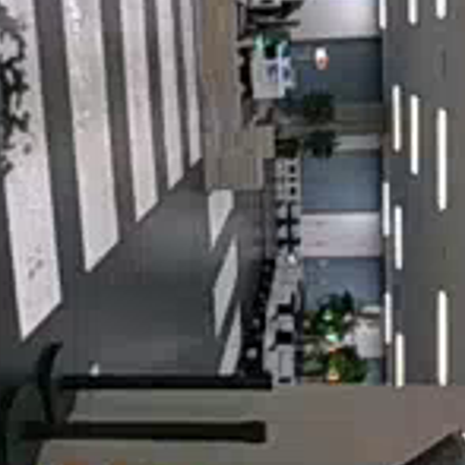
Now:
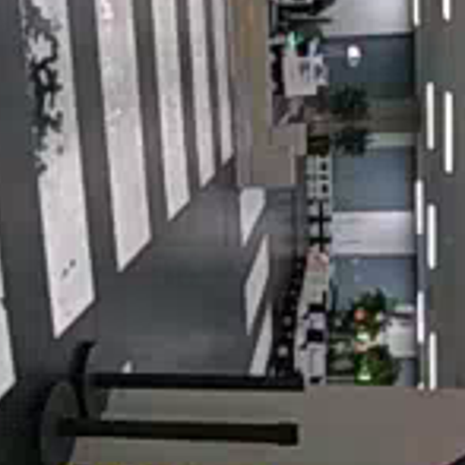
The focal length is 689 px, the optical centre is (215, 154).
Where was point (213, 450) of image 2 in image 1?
[181, 450]
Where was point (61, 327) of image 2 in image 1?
[28, 329]
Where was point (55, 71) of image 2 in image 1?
[21, 70]
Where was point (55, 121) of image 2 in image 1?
[21, 121]
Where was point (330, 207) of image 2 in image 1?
[298, 209]
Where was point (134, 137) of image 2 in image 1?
[102, 138]
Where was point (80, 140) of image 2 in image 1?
[47, 141]
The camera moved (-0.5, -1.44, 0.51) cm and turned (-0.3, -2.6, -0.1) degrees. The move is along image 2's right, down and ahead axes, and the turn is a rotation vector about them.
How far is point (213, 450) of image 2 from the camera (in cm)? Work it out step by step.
Same point in image 1: (181, 450)
Lens distortion: small
With the camera's turn undone = (181, 450) rotated by (0.3, 2.6, 0.1) degrees = (212, 445)
Disparity in y = 445 − 450 = -5 px, too small to triangulate
Estimated depth ≈ 259.7 cm
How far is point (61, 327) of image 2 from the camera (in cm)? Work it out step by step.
Same point in image 1: (28, 329)
Lens distortion: small
With the camera's turn undone = (28, 329) rotated by (0.3, 2.6, 0.1) degrees = (61, 323)
Disparity in y = 323 − 327 = -4 px, too small to triangulate
Estimated depth ≈ 261.0 cm
